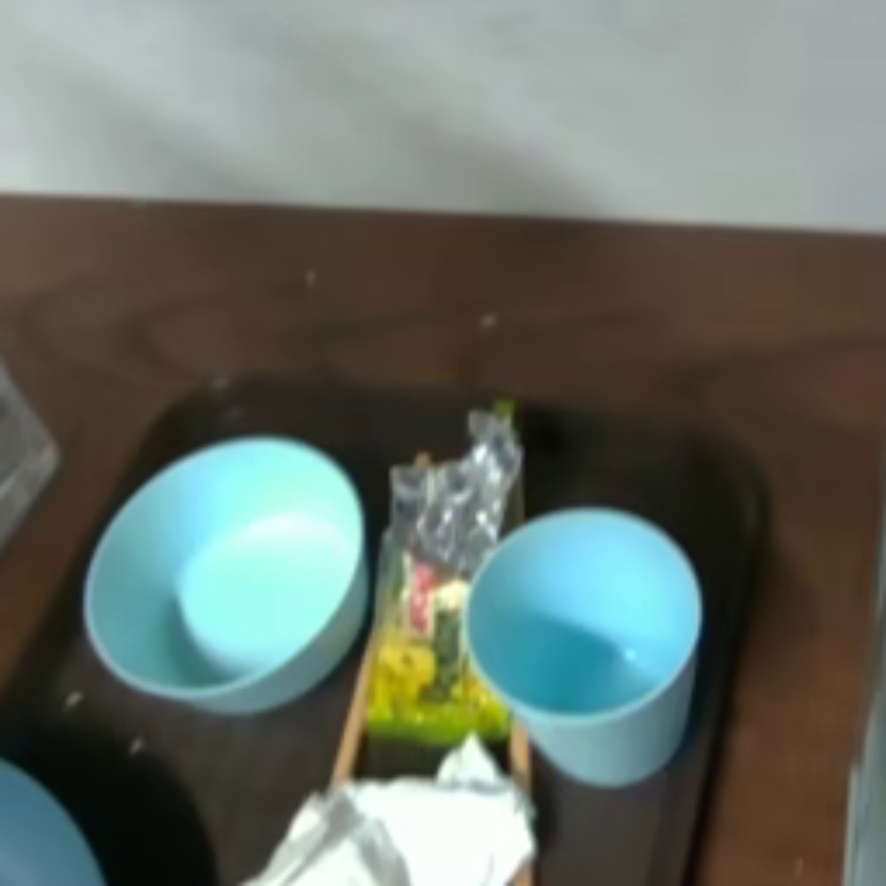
Could a parallel gripper set to 0.03 m close around the light-blue cup at pixel <585, 613>? Answer: Nope.
depth of the light-blue cup at pixel <585, 613> Answer: Maybe 0.407 m.
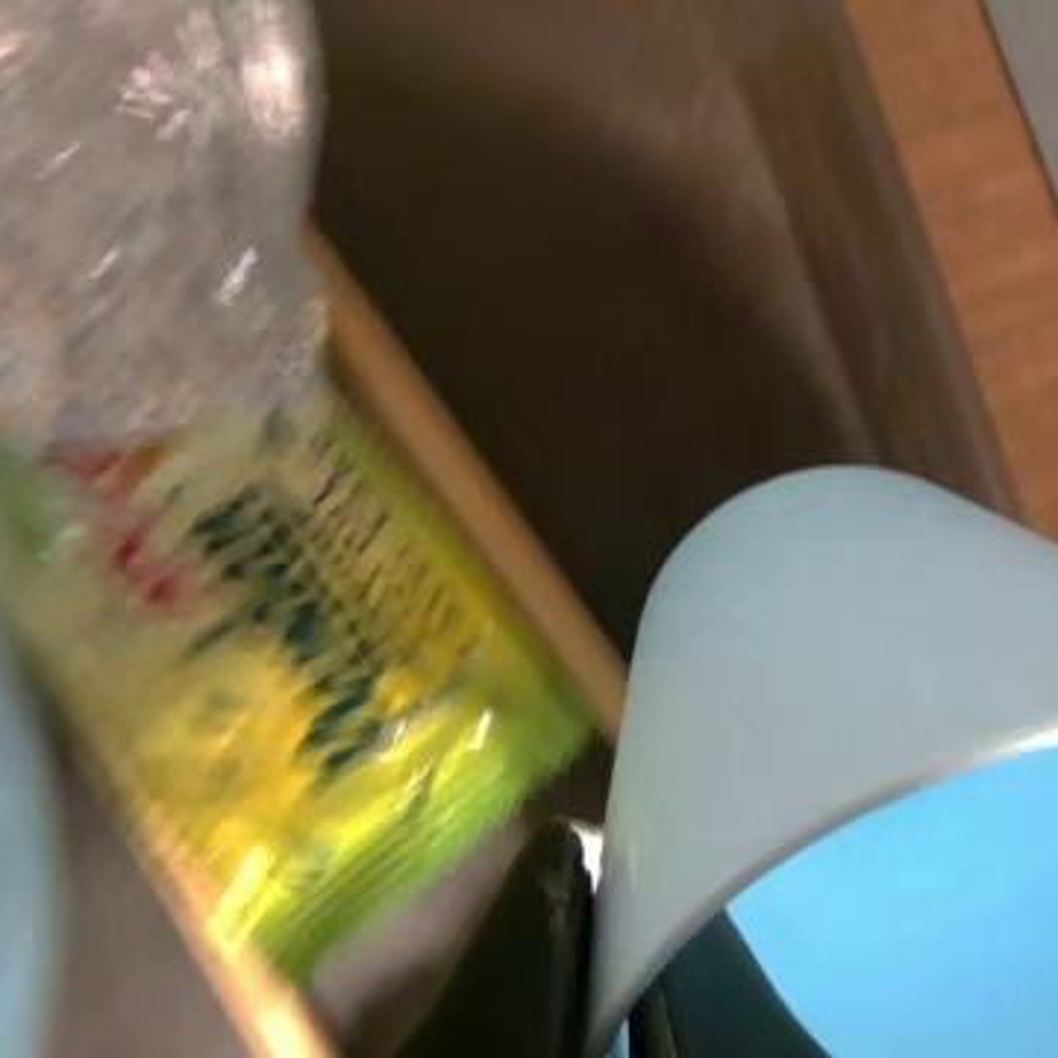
Could a parallel gripper set to 0.1 m close around the yellow-green foil wrapper at pixel <318, 700>? Answer: Yep.
depth of the yellow-green foil wrapper at pixel <318, 700> Answer: Maybe 0.132 m.
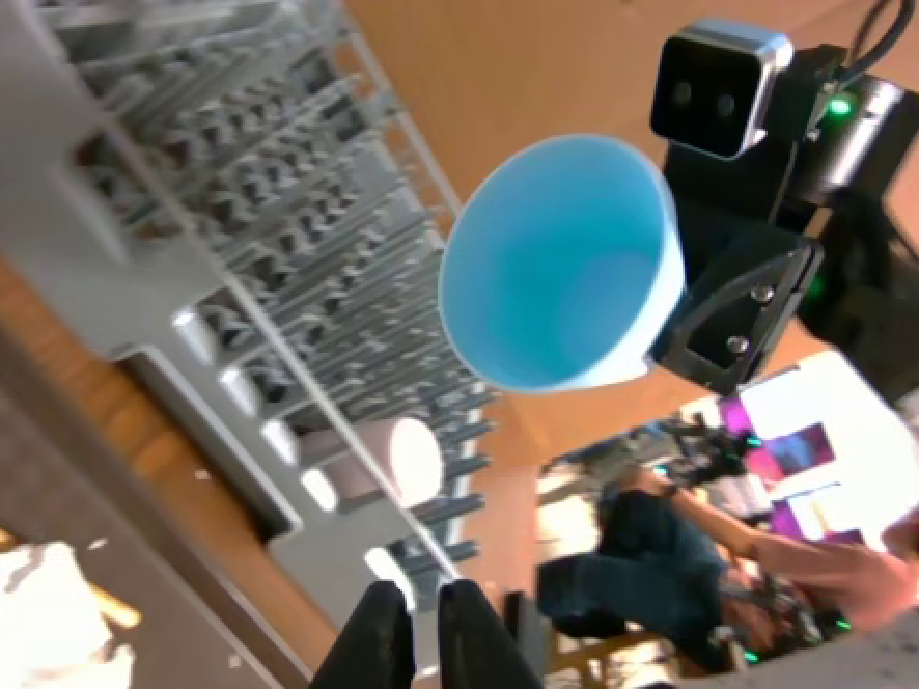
depth of the light-blue cup at pixel <573, 270> Answer: Maybe 0.221 m.
